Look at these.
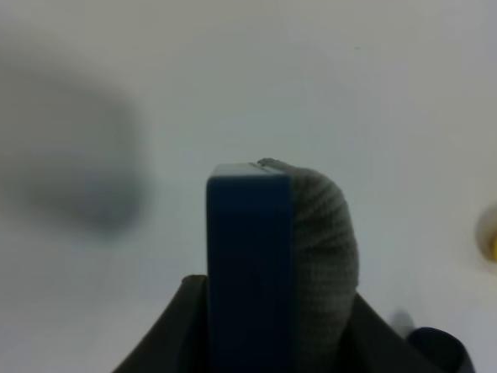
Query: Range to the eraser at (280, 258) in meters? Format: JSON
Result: {"answer_m": 0.081}
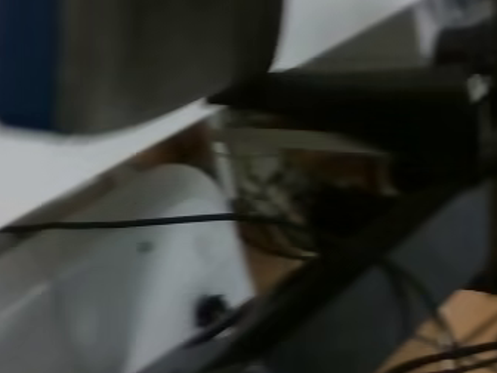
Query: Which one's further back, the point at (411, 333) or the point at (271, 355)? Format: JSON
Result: {"answer": "point at (411, 333)"}
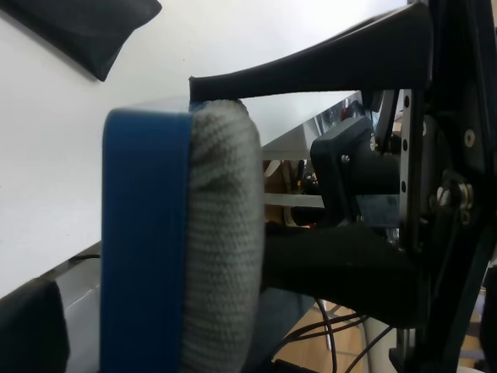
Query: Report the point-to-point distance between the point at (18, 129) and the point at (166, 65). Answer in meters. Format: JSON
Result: {"answer_m": 0.143}
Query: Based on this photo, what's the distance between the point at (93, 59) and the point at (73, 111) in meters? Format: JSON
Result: {"answer_m": 0.040}
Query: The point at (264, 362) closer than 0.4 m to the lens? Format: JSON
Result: {"answer": false}
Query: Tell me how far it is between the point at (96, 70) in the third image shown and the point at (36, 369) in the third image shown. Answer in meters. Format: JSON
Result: {"answer_m": 0.307}
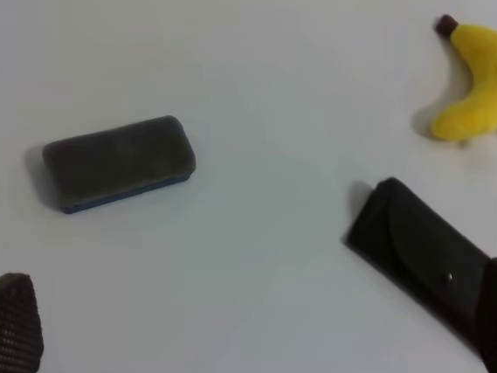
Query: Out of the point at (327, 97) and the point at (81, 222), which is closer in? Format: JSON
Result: {"answer": "point at (81, 222)"}
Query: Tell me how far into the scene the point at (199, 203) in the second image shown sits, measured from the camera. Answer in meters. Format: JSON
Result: {"answer_m": 0.688}
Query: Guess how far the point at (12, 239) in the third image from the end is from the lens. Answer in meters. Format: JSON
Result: {"answer_m": 0.579}
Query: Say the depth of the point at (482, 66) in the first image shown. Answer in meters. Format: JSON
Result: {"answer_m": 0.399}
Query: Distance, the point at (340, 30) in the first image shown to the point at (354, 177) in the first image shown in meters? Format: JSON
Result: {"answer_m": 0.086}
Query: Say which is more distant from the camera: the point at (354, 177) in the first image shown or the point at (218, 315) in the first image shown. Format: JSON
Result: {"answer": "point at (354, 177) in the first image shown"}
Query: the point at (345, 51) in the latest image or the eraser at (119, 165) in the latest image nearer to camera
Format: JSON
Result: {"answer": "eraser at (119, 165) in the latest image"}
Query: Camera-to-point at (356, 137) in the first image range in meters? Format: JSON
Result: {"answer_m": 0.305}
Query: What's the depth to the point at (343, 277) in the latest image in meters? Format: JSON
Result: {"answer_m": 0.459}
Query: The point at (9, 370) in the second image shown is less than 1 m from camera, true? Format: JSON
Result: {"answer": true}
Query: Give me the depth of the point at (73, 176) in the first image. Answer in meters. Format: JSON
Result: {"answer_m": 0.200}
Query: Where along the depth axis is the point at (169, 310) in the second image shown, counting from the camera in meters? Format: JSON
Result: {"answer_m": 0.675}
